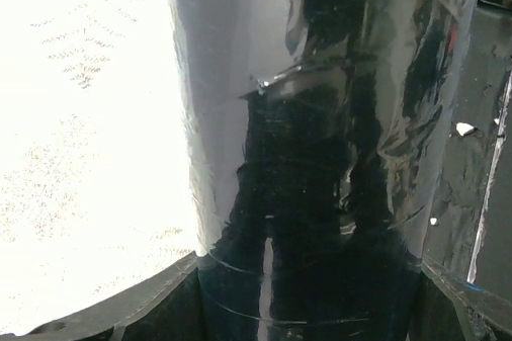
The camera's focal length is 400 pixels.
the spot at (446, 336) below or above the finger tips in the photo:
Below.
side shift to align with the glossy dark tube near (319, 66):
0.002 m right.
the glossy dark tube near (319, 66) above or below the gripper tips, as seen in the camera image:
Above.
